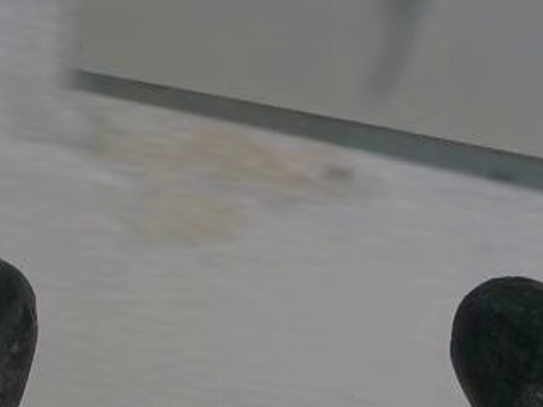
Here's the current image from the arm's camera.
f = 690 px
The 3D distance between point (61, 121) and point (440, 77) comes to 4.4 in.
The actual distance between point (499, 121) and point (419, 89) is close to 1.0 in.
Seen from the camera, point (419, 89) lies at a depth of 8.2 in.
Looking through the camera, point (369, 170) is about 8.7 in away.
